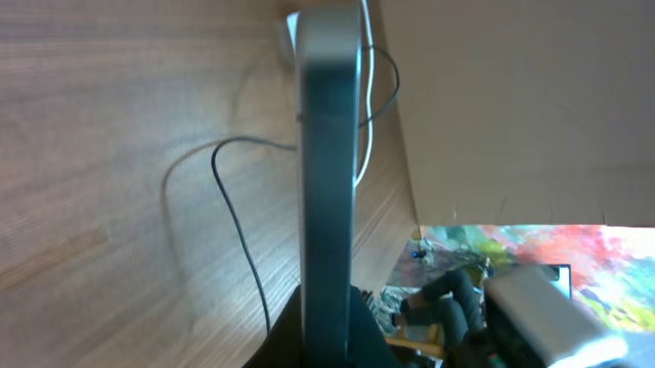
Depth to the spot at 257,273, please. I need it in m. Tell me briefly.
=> The depth of the spot at 257,273 is 0.421 m.
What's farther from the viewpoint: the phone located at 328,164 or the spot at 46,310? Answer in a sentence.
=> Out of the phone located at 328,164 and the spot at 46,310, the one further from the camera is the spot at 46,310.
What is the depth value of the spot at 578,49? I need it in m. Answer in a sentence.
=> Seen from the camera, the spot at 578,49 lies at a depth of 0.661 m.
